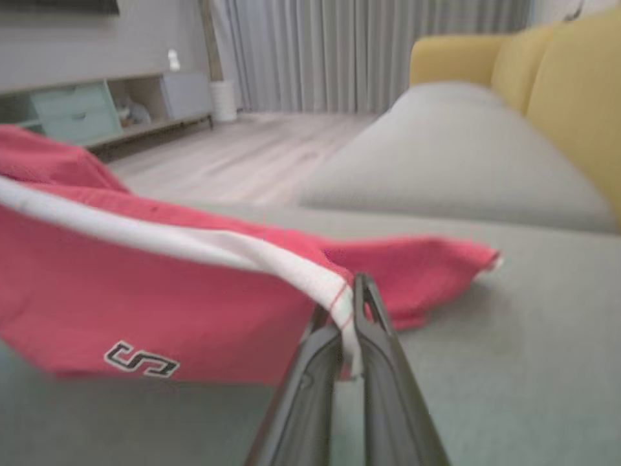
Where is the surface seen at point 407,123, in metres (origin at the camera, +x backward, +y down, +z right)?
(-0.956, -0.328, 0.290)

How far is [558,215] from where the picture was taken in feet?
1.493

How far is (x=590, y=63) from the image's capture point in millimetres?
740

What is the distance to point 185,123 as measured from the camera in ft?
10.843

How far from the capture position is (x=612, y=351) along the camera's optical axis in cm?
17.0

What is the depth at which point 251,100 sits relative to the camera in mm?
3941

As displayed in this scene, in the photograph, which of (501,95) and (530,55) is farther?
(501,95)

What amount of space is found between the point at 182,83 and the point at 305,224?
2.756 metres

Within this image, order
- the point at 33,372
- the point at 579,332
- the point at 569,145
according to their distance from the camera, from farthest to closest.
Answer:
the point at 569,145, the point at 33,372, the point at 579,332

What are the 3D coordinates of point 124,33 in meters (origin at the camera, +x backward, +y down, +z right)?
(-2.591, -1.476, -1.376)

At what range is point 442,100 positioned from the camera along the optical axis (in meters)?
1.505

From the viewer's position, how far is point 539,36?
125.2 cm

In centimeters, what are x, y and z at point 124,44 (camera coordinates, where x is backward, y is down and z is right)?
(-259.6, -139.6, -137.8)

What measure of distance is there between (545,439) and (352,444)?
0.309 ft

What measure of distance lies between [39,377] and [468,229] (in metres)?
0.378

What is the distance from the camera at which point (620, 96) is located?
57.0 cm

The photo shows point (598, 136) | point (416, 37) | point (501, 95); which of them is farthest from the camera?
point (416, 37)

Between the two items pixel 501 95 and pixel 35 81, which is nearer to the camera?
pixel 501 95

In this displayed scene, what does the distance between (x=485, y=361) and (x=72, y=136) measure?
94.19 inches

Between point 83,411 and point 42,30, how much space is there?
9.044 feet

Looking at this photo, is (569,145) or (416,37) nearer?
(569,145)

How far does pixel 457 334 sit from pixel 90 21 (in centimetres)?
305.7

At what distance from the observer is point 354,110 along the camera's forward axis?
3.581 meters
